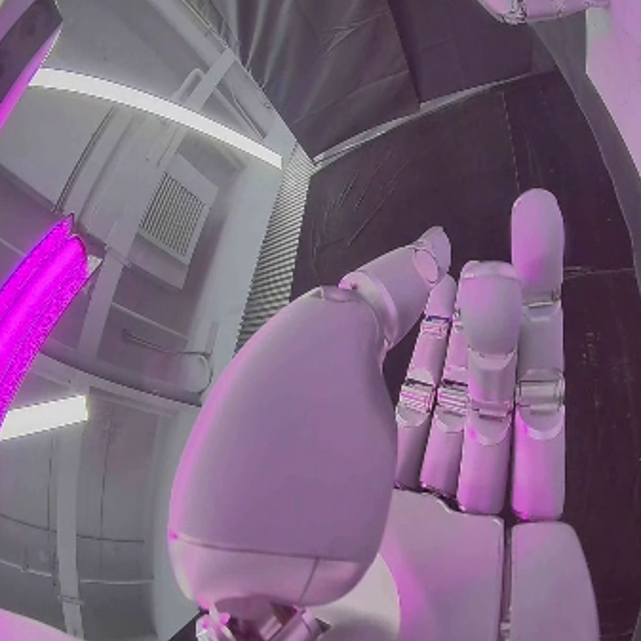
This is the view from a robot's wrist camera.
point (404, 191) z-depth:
980 millimeters
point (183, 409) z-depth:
1670 millimeters
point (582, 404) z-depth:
436 millimeters
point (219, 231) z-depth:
2159 millimeters
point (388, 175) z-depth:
1055 millimeters
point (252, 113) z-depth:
2302 millimeters
